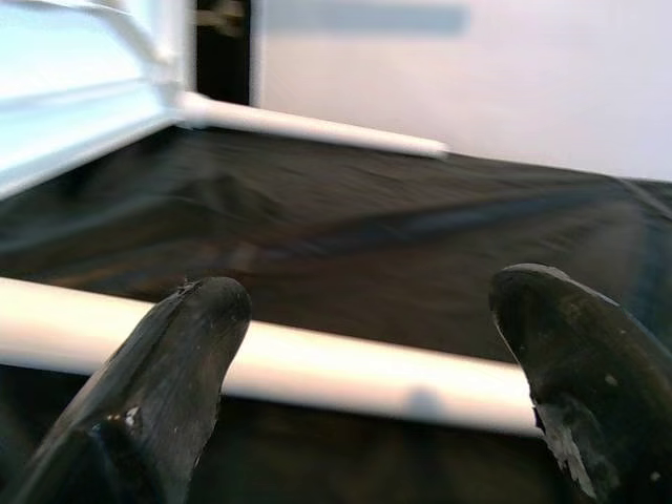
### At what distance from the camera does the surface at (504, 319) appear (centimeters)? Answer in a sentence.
Looking through the camera, the surface at (504, 319) is about 9.5 cm away.

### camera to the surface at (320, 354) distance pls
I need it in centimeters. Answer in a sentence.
The range from the camera to the surface at (320, 354) is 17.0 cm.

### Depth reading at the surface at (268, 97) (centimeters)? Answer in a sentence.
The surface at (268, 97) has a depth from the camera of 78.2 cm.

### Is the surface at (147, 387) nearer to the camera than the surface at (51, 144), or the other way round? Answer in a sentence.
Comparing how far the surface at (51, 144) and the surface at (147, 387) are from the camera, the nearer is the surface at (147, 387).

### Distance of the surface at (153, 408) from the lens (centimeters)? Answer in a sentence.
The scene depth at the surface at (153, 408) is 6.0 cm.

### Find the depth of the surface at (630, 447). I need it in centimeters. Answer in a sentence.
The photo places the surface at (630, 447) at a depth of 6.1 cm.

